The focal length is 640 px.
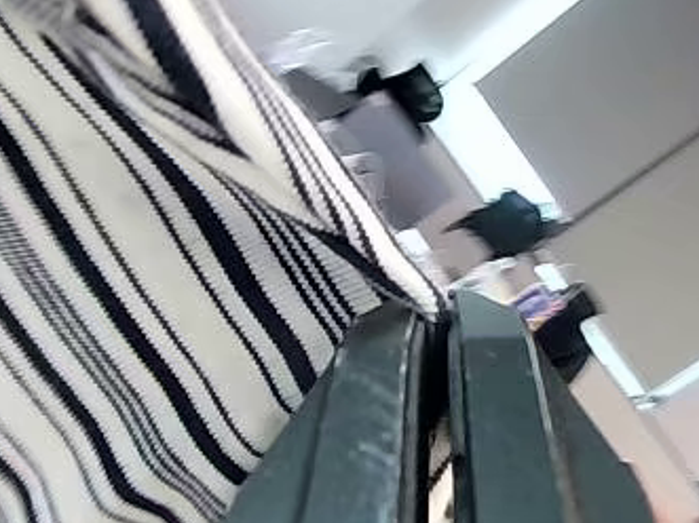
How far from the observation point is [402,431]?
0.06m

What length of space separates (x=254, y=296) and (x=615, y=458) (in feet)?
0.21

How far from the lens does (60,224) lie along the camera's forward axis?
11.6 cm

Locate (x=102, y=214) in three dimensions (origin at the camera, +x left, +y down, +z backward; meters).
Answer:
(0.039, -0.008, -0.112)

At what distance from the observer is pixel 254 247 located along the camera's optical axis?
0.341 feet

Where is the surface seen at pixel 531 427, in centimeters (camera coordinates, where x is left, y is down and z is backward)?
(-1.8, 1.7, -6.2)

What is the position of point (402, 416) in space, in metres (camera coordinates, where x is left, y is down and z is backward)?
(-0.006, 0.016, -0.066)

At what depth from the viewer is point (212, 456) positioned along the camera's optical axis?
121mm

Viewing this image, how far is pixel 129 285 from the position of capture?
0.12 m

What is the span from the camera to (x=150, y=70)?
0.244 ft

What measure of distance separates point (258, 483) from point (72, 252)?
2.76 inches

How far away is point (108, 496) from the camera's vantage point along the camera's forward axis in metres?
0.13

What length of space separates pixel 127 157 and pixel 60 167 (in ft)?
0.04

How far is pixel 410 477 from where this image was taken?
0.197 ft

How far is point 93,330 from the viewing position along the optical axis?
12.1 centimetres
